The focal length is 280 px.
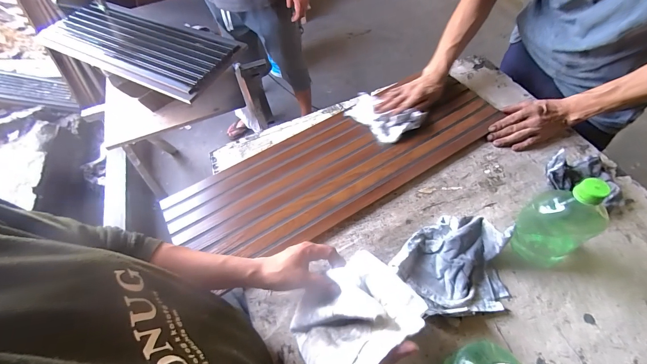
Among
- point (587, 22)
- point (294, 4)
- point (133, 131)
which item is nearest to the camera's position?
point (587, 22)

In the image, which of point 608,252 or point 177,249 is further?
point 608,252

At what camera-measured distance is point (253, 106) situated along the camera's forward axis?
1.372 m

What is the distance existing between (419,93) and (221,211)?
1.697 feet

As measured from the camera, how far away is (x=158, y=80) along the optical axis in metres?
0.959

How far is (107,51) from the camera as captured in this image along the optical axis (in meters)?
1.037

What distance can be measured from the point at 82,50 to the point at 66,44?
10.2 cm

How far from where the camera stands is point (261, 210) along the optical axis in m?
0.574

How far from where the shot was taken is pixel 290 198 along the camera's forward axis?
0.580 meters

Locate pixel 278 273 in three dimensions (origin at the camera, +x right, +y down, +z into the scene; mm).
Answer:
(-60, 123, 373)

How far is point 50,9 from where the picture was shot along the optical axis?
162.7 cm

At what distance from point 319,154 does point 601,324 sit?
567 mm

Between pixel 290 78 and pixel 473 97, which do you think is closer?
pixel 473 97

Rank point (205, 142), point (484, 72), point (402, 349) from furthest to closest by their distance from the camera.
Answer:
point (205, 142) → point (484, 72) → point (402, 349)

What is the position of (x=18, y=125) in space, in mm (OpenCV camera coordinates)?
(-1975, -365, 1810)

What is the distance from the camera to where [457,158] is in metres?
0.621

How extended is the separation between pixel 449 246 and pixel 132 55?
3.936 feet

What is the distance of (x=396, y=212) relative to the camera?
56.5cm

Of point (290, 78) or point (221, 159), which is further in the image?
point (290, 78)

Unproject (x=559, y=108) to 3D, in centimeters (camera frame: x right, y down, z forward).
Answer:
(51.0, -15.9, 60.5)

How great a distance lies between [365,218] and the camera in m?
0.566

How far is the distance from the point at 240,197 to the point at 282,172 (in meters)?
0.103

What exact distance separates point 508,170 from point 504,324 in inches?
12.30
